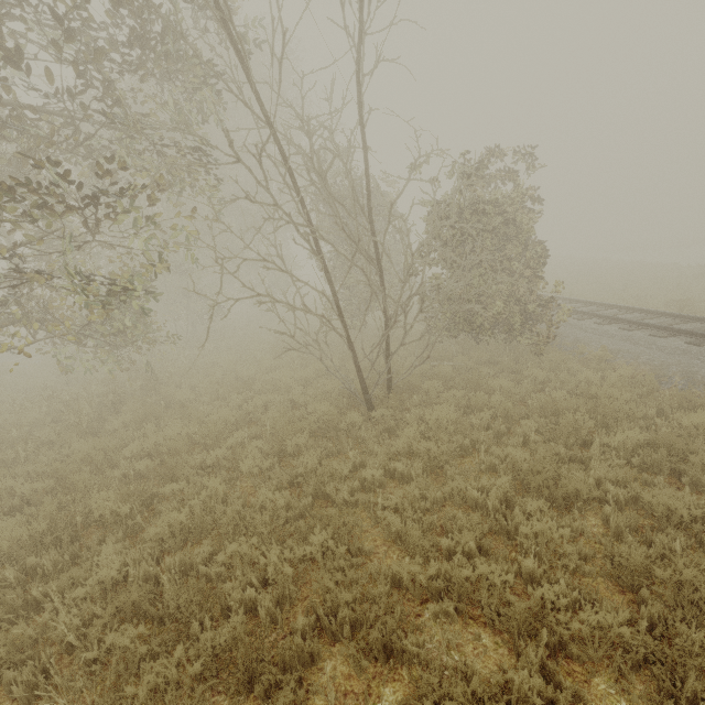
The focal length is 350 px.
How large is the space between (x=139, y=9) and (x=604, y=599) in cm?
1066

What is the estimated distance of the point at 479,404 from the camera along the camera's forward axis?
7430mm

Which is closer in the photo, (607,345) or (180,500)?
(180,500)

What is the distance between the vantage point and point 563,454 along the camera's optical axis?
228 inches

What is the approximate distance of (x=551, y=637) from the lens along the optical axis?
3219mm

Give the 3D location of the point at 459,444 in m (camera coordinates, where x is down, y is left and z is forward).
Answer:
(1.69, -1.98, 6.49)

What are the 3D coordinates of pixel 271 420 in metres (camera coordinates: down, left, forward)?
(1.54, 1.84, 8.02)

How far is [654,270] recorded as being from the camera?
82.5 feet

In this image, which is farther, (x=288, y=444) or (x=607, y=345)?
(x=607, y=345)

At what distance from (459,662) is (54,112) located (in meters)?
10.6

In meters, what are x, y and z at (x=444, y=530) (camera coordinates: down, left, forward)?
(2.46, -1.27, 4.88)

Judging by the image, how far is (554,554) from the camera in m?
4.32

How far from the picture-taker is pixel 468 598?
377 centimetres

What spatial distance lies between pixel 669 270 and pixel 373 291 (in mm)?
26193

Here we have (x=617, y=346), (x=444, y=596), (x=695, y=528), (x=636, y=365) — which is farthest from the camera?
(x=617, y=346)

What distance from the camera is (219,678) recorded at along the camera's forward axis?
11.1ft

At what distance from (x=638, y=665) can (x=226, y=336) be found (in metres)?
17.3

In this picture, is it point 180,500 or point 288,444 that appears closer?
point 180,500

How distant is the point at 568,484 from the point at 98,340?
11.0 meters

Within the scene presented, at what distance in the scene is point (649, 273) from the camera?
24.1 metres

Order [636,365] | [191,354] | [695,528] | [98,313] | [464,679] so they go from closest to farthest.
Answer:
1. [464,679]
2. [695,528]
3. [98,313]
4. [636,365]
5. [191,354]

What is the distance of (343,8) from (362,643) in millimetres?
8620
